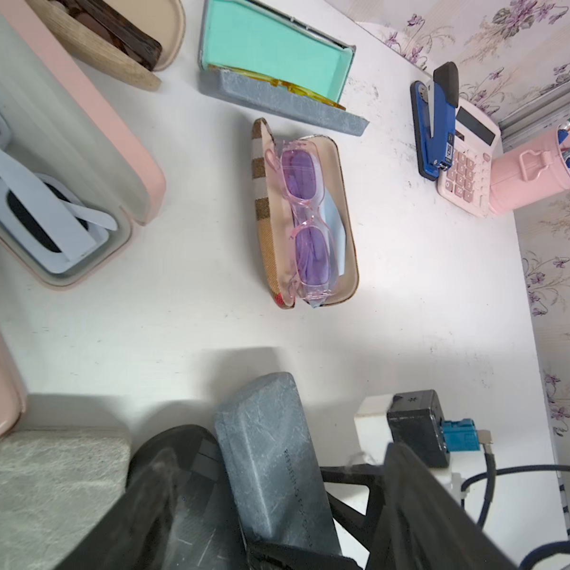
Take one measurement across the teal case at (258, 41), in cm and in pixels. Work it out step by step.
Real span: about 15.6 cm
Edges: (202, 28), (350, 64)
Span in pixels = sqrt((350 - 202)^2 + (64 - 28)^2) = 152 px
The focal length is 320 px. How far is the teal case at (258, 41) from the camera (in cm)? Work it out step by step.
Distance from the camera = focal length * real span / span in pixels = 320 * 15.6 / 152 = 32.8 cm
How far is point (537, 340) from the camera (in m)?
0.63
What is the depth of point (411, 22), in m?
0.49
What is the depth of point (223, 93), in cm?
26.3
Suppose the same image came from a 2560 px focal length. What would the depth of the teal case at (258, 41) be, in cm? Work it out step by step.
Distance from the camera = focal length * real span / span in pixels = 2560 * 15.6 / 152 = 262.7 cm
